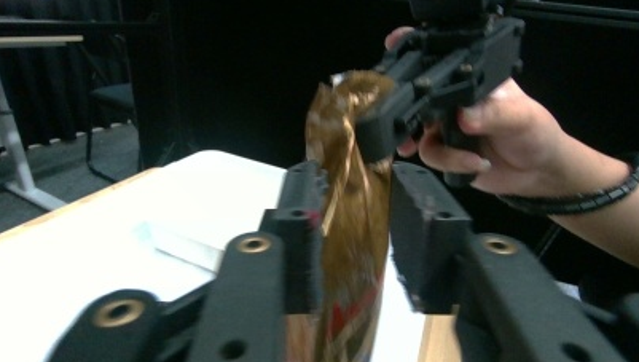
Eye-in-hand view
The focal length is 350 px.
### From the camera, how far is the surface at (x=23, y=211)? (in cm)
approx. 149 centimetres

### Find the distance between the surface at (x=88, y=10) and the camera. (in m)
approx. 2.06 metres

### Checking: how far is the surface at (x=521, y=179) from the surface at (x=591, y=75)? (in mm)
approx. 744 millimetres

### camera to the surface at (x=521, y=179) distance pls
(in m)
approx. 0.28 metres

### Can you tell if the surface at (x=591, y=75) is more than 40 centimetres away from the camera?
yes

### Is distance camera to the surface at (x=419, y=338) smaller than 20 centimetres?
no

